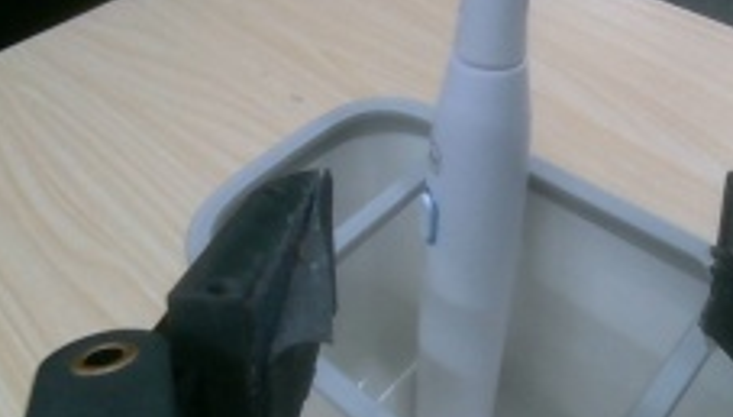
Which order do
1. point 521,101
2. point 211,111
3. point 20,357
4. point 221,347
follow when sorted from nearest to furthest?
point 221,347, point 521,101, point 20,357, point 211,111

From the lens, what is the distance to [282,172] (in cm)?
18.9

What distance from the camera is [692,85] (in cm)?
34.8

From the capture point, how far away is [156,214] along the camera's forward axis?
34.2 cm

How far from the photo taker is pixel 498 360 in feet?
0.630

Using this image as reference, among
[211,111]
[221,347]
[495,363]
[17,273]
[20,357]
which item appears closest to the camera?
[221,347]

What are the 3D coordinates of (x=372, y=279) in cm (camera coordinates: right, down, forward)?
(0.2, 1.8, 18.1)

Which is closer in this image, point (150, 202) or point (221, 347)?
point (221, 347)

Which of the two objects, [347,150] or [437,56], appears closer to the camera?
[347,150]

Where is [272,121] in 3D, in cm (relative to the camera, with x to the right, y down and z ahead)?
(-4.8, -4.6, 37.6)

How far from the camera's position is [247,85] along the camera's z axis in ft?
1.307

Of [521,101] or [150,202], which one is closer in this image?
[521,101]

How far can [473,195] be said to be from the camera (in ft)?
0.515

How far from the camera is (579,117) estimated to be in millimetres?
344

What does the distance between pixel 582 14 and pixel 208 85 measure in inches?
8.73

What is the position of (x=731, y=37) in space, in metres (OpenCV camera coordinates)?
(0.208, -0.098, 0.373)

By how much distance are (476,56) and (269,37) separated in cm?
30.9

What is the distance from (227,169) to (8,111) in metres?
0.146

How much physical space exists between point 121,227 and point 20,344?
0.207ft

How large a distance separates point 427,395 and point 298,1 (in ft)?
1.042

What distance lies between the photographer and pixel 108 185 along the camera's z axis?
1.180 ft

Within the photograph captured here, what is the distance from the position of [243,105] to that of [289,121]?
0.100ft

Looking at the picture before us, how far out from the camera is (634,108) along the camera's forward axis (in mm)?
343
